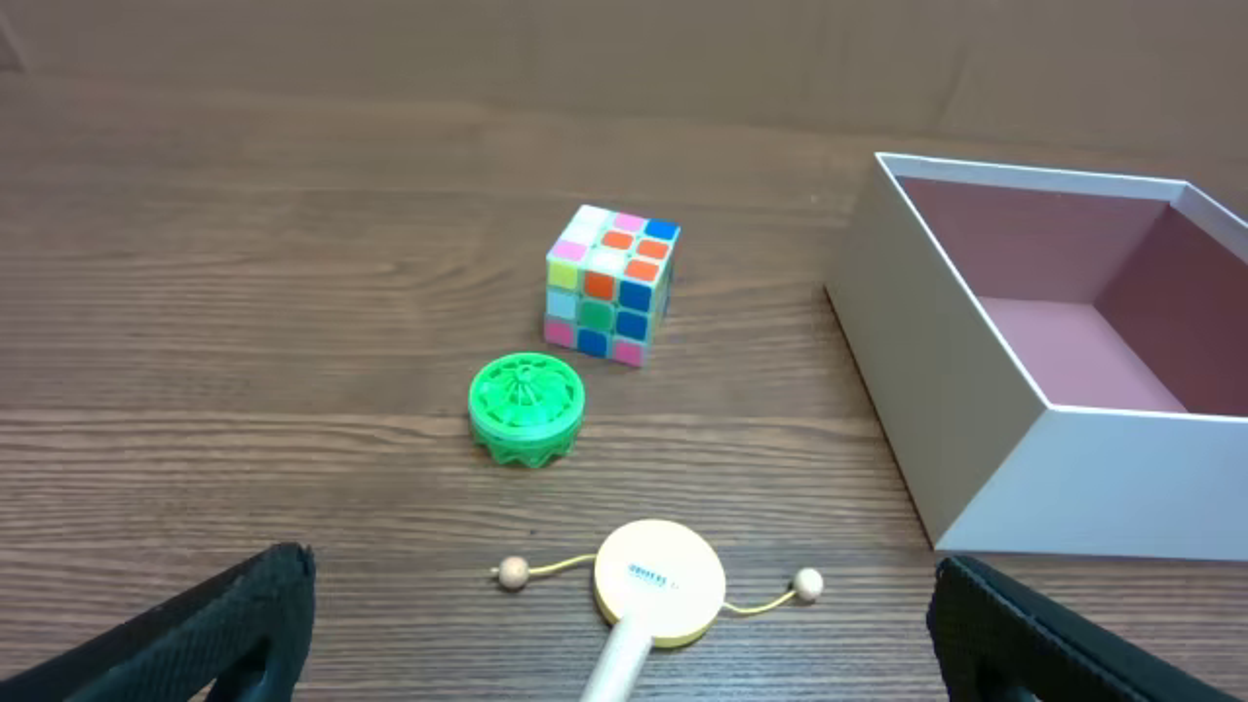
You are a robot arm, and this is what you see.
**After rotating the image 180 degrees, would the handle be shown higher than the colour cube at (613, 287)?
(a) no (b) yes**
(b) yes

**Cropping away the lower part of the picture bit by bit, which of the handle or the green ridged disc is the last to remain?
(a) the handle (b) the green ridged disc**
(b) the green ridged disc

